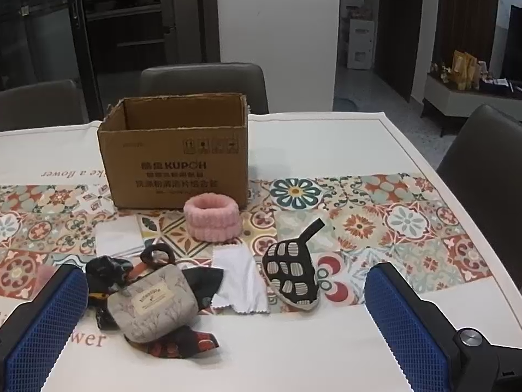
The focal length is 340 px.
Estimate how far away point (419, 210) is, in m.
0.52
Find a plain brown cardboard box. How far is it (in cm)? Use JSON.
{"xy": [165, 149], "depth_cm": 48.9}
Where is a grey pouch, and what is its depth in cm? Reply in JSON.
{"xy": [159, 302], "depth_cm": 35.9}
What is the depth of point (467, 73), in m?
1.96
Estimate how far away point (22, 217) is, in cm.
54.6
